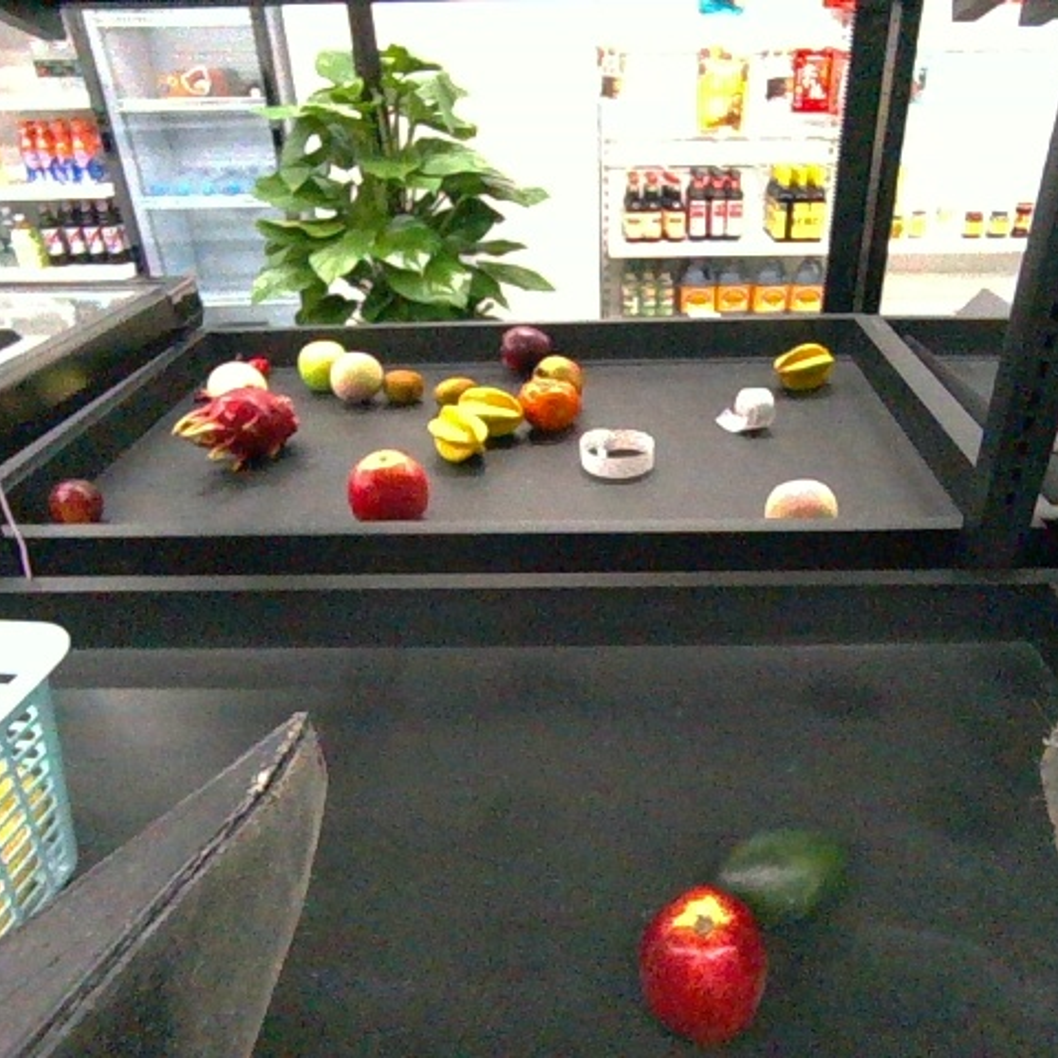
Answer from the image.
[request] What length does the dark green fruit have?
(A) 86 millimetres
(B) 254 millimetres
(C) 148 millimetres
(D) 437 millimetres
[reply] A
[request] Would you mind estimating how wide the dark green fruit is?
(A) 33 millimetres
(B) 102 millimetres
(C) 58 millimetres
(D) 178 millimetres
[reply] C
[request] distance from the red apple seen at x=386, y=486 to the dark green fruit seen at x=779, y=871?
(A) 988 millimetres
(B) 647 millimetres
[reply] B
